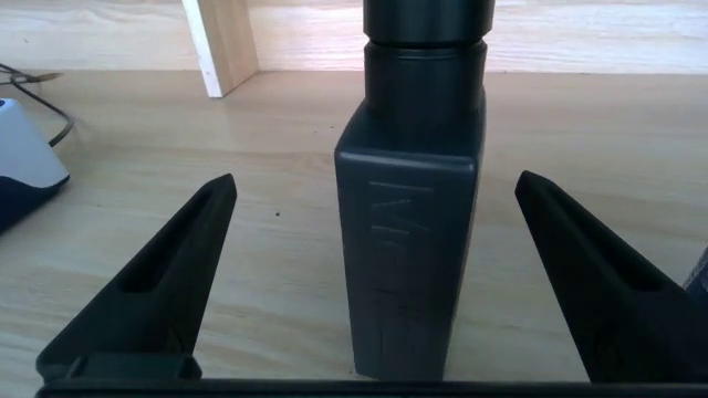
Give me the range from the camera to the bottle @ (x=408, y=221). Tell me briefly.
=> I'd estimate 8.3 cm.
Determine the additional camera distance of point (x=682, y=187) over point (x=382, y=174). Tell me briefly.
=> It's 14.8 cm farther away.
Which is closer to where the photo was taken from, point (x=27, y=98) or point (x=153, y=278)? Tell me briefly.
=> Looks like point (x=153, y=278).
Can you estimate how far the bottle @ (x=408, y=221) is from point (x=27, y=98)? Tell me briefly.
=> I get 59.3 cm.
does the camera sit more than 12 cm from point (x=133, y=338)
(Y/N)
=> N
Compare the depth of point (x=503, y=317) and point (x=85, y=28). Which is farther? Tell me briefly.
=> Point (x=85, y=28), I'd say.
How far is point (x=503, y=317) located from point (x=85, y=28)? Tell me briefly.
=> Roughly 65.5 cm.
